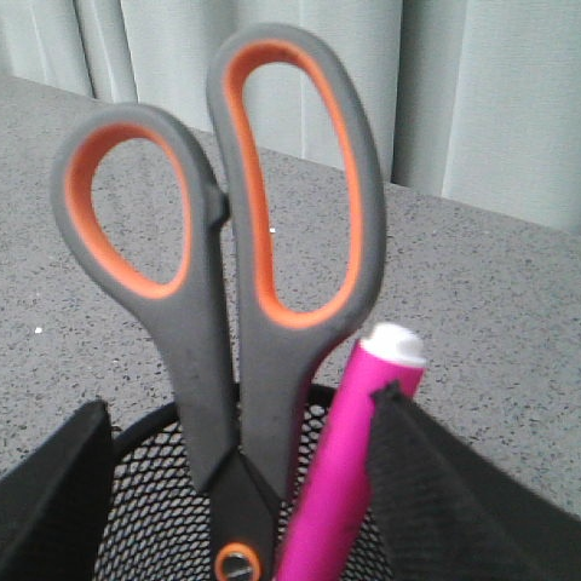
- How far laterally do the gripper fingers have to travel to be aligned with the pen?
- 1.8 cm right.
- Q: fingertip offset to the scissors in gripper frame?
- 0.1 cm left, 0.5 cm down, 0.7 cm forward.
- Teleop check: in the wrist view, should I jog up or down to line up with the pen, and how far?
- 1.5 cm down.
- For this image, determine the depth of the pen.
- 12.3 cm.
